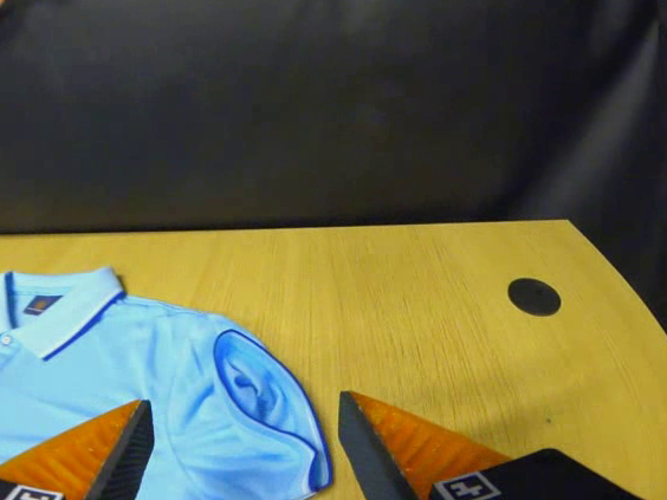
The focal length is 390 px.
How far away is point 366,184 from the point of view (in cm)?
42.7

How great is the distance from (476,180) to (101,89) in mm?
444

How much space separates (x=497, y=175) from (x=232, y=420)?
42.6cm

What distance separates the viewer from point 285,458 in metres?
0.188

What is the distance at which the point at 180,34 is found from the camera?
0.926 ft

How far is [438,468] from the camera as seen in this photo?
0.090 metres

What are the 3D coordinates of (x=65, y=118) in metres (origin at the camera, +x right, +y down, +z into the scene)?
(-0.277, -0.161, 0.305)

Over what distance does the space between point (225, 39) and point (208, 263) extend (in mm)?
260

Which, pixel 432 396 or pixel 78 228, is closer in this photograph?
pixel 432 396

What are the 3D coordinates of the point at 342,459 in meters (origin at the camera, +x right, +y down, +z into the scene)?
(0.014, 0.145, 0.201)

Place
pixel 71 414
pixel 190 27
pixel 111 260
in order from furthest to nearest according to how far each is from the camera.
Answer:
pixel 111 260 > pixel 190 27 > pixel 71 414

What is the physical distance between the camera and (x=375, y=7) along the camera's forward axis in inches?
11.73

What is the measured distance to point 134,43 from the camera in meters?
0.275

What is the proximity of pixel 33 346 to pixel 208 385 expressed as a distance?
0.174m

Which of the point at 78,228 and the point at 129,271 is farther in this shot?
the point at 78,228

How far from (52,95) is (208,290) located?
0.292 meters

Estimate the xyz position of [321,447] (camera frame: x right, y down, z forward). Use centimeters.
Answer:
(0.0, 13.4, 20.1)

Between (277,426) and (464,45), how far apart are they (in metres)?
0.426

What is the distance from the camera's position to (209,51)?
0.982 ft

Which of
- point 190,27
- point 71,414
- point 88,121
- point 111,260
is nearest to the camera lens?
point 71,414

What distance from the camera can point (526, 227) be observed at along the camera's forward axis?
0.461m

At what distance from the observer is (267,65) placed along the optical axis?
0.320 meters
